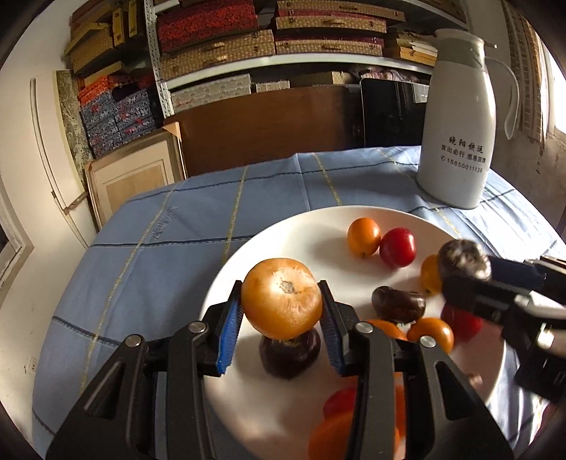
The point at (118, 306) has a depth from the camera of 7.9 inches.
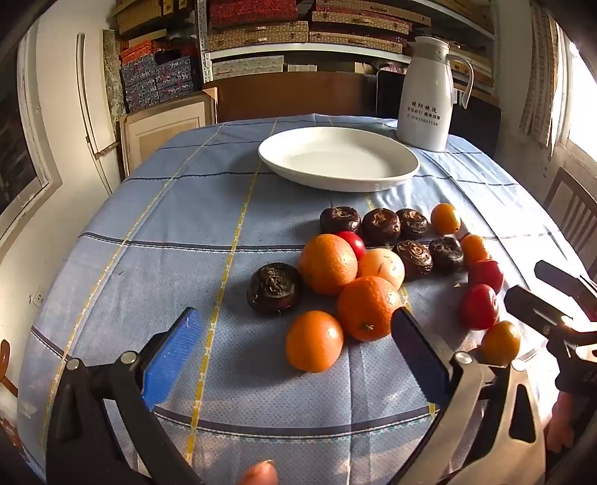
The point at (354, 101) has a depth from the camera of 41.7 inches.
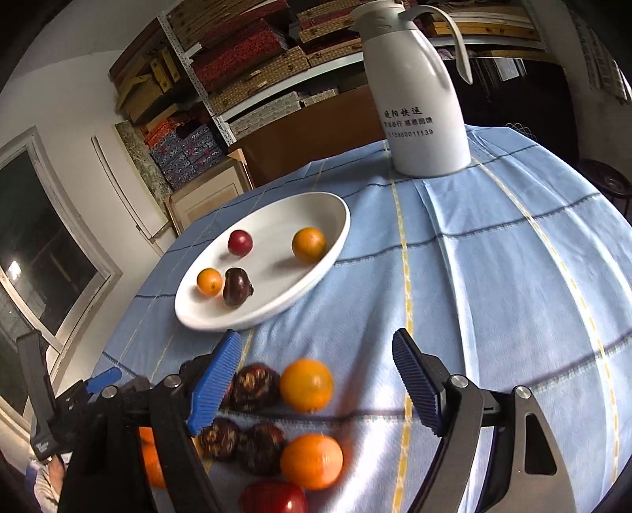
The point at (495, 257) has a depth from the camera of 7.0 inches.
